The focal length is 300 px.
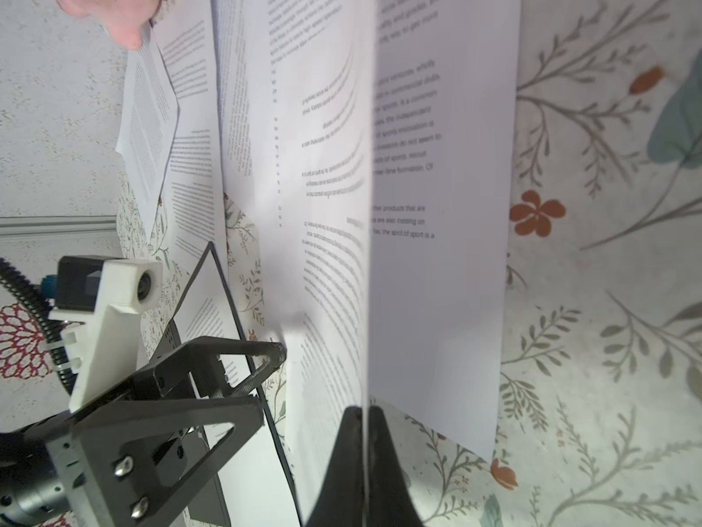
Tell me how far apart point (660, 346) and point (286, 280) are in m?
0.224

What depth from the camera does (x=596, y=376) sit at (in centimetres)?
10.9

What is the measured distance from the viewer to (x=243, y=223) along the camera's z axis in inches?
11.44

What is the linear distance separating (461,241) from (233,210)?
0.241m

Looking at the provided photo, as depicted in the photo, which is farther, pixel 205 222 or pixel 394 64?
pixel 205 222

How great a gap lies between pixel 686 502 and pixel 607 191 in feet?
0.337

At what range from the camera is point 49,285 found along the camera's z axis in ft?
0.626

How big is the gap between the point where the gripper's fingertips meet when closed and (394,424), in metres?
0.104

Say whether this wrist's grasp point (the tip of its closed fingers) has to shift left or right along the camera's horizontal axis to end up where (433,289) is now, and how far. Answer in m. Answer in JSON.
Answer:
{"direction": "right", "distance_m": 0.040}

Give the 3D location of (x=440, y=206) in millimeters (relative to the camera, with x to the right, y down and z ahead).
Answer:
(45, -27, 142)

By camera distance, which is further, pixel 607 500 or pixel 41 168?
pixel 41 168

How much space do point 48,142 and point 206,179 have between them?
1.571 feet

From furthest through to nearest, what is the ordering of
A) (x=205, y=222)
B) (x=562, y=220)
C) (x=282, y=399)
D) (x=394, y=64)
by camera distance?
1. (x=205, y=222)
2. (x=282, y=399)
3. (x=394, y=64)
4. (x=562, y=220)

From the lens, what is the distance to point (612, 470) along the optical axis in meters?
0.109

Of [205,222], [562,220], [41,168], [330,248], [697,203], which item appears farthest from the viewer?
[41,168]

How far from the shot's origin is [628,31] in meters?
0.089

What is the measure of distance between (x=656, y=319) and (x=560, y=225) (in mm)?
42

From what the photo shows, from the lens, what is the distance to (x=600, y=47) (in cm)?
9.4

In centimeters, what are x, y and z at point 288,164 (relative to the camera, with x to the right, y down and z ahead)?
(-4.7, -7.1, 22.6)

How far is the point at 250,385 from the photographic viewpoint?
25.9 centimetres

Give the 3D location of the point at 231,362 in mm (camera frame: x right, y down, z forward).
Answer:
(-139, 108, 353)

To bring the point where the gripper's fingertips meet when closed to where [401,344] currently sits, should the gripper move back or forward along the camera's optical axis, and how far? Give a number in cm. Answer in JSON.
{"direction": "forward", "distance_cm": 7.8}

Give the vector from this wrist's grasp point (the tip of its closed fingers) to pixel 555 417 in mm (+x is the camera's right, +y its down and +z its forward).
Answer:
(82, 12, 25)

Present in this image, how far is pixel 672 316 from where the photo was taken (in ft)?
0.300

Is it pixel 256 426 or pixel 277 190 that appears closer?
pixel 256 426

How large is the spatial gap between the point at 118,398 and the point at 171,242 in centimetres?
31.7

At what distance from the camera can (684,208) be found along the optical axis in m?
0.086
